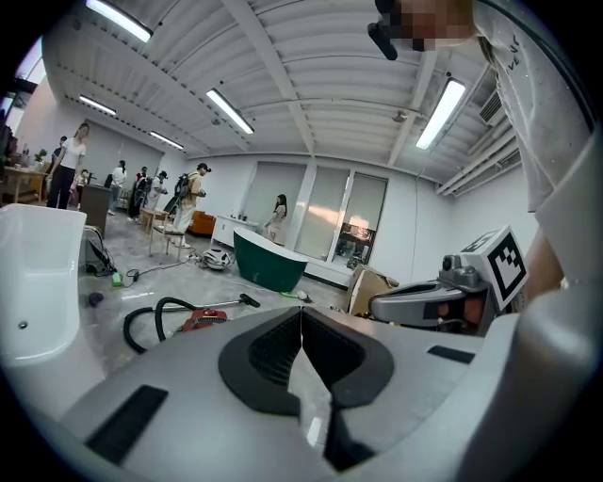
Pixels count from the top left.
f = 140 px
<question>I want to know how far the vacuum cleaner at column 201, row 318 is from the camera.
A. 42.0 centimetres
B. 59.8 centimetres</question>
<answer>A. 42.0 centimetres</answer>
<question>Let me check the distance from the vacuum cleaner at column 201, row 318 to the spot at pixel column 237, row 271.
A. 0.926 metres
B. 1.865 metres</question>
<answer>B. 1.865 metres</answer>
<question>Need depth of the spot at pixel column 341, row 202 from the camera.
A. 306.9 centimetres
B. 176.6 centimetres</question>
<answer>A. 306.9 centimetres</answer>
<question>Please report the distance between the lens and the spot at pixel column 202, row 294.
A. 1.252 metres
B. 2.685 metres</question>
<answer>A. 1.252 metres</answer>
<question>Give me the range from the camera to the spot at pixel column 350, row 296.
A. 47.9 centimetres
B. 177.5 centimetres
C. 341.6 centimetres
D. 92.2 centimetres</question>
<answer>B. 177.5 centimetres</answer>
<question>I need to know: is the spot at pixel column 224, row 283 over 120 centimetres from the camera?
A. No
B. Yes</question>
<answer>B. Yes</answer>
